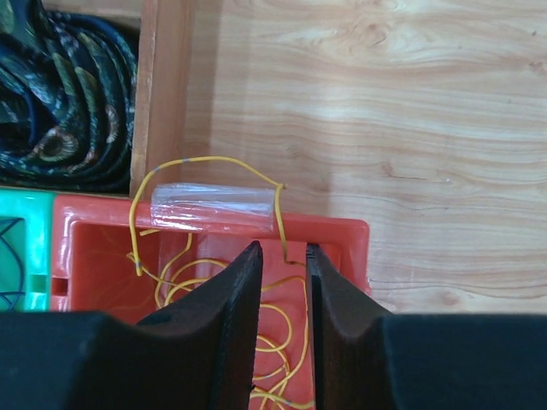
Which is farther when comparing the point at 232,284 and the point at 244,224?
the point at 244,224

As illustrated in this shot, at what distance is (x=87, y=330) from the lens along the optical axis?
0.03 meters

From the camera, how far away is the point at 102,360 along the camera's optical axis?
35mm

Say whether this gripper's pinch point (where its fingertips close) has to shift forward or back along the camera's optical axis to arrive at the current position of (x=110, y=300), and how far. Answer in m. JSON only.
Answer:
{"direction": "forward", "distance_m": 0.019}

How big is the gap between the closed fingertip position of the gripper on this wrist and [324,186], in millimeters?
72

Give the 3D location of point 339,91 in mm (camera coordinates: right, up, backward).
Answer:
(38, 64, -206)

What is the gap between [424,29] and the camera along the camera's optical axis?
198 mm

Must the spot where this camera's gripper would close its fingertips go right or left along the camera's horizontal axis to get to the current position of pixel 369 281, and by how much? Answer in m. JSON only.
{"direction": "right", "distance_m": 0.052}

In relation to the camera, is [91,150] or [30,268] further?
[91,150]

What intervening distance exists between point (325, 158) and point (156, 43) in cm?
10.3

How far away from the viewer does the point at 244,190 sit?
141mm

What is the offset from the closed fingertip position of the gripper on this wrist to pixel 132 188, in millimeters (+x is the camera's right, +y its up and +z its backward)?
(-69, 26, -22)

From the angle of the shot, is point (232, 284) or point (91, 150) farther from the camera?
point (91, 150)

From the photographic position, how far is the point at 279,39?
20.8 cm

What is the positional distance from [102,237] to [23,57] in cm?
8.0

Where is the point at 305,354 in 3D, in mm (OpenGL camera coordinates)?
(19, -87, -213)

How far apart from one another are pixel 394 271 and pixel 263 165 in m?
0.10

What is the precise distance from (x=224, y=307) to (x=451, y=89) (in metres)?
0.18

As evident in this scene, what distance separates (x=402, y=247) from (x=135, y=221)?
0.14 metres

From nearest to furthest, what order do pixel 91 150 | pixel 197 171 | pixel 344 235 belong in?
pixel 344 235 → pixel 91 150 → pixel 197 171

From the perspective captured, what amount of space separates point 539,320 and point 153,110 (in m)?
0.17

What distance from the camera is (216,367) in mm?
65

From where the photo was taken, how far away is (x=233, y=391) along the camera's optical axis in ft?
0.27

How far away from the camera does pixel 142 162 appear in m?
0.17

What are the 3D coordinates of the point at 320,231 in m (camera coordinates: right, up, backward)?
(0.018, -0.010, -0.136)

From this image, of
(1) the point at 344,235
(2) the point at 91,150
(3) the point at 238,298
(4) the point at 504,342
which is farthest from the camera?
(2) the point at 91,150

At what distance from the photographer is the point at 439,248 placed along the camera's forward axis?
205 mm
